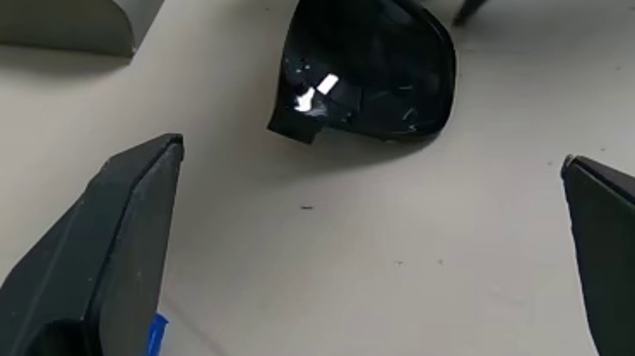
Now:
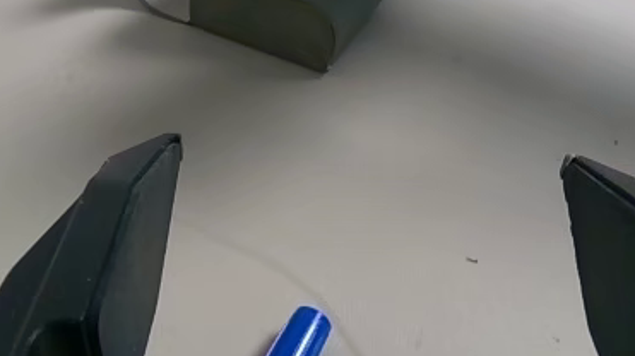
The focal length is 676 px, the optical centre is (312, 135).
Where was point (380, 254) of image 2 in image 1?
[211, 229]
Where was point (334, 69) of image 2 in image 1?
[141, 50]
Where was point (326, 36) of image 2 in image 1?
[118, 20]
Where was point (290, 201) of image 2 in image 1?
hidden
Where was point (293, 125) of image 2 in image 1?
[106, 120]
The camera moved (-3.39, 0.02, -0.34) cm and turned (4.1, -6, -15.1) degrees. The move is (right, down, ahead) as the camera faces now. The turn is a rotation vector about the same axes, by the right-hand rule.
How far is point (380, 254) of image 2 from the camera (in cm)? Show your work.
Match in image 1: (211, 229)
Lens distortion: small
Without the rotation = (211, 229) rotated by (-4.1, 6, 15.1) degrees = (254, 256)
Disparity in x = 254 - 380 = -126 px
Pixels from centre = 254 - 312 = -58 px
Depth = (focal length * move right - pixels from centre * move ahead) / disparity = (676 * (-3.39) - (-58) * (-0.34)) / (-126) = (-2291.64 - 19.72) / (-126) = -2311.36 / (-126) = 18.3 cm
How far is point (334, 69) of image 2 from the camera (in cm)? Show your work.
Match in image 1: (141, 50)
Lens distortion: small
Without the rotation = (141, 50) rotated by (-4.1, 6, 15.1) degrees = (236, 68)
Disparity in x = 236 - 334 = -98 px
Pixels from centre = 236 - 312 = -76 px
Depth = (focal length * move right - pixels from centre * move ahead) / disparity = (676 * (-3.39) - (-76) * (-0.34)) / (-98) = (-2291.64 - 25.84) / (-98) = -2317.48 / (-98) = 23.6 cm
